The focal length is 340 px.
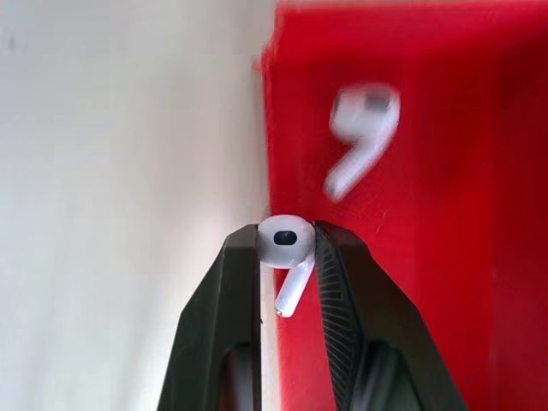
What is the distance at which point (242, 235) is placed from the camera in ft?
0.296

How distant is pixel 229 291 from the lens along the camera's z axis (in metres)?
0.068

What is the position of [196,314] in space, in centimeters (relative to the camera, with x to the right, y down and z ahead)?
(-1.4, 2.1, 6.6)

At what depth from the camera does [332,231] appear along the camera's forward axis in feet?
0.286

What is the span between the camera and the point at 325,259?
85mm

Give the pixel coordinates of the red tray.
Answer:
(445, 128)

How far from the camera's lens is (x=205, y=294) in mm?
70

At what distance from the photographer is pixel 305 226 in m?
0.100

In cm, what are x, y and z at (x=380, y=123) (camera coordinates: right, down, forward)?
(3.7, -2.8, 11.4)

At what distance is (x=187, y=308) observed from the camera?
68 mm

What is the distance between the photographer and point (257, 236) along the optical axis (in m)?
0.098
